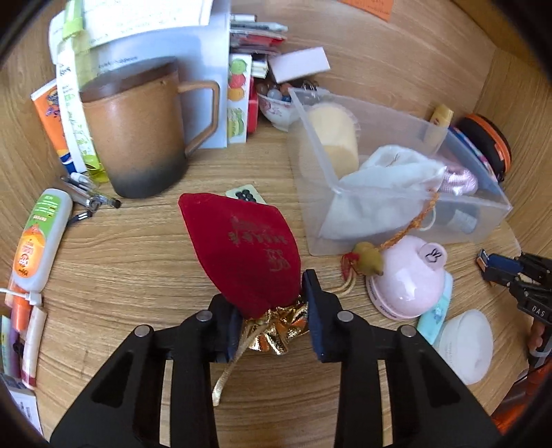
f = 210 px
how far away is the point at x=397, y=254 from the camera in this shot approximately 0.12 m
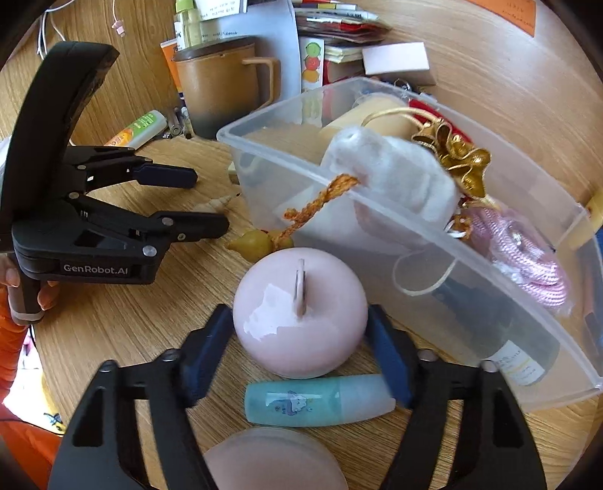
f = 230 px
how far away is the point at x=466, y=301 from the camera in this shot approximately 0.07 m
